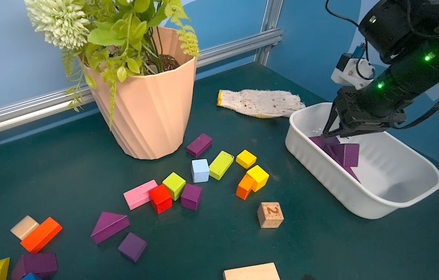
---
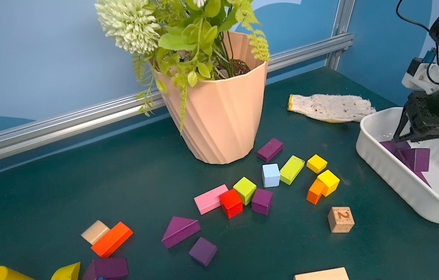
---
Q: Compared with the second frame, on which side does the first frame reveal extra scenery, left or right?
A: right
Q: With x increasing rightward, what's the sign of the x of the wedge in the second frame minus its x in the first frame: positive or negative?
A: positive
